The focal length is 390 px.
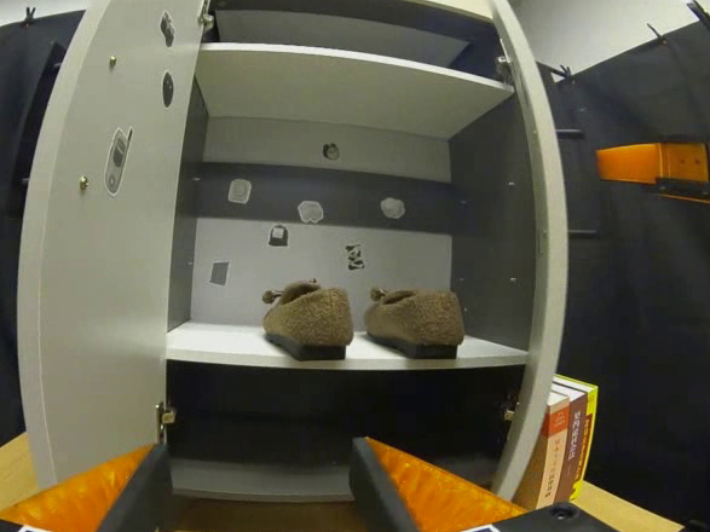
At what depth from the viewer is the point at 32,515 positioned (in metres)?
0.06

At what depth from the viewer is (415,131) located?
75.1 cm

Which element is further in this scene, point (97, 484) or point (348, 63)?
point (348, 63)

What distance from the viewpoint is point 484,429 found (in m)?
0.59

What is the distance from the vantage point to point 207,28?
438 millimetres

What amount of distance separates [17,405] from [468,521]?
3.813ft

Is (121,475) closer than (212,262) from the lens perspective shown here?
Yes

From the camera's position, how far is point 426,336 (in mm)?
446

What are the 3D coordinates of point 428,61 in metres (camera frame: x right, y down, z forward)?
(0.183, -0.480, 0.705)

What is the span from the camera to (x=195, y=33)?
0.39 m

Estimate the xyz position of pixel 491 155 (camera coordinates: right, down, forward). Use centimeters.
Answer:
(25.0, -21.5, 63.2)

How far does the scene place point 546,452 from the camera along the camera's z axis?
42.7 centimetres

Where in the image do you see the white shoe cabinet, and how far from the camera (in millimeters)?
(334, 81), 556 millimeters

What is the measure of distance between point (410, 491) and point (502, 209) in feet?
1.92

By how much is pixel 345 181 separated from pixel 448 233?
244mm

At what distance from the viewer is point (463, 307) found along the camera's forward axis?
2.361 ft

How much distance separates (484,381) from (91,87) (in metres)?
0.69

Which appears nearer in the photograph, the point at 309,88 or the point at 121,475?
the point at 121,475
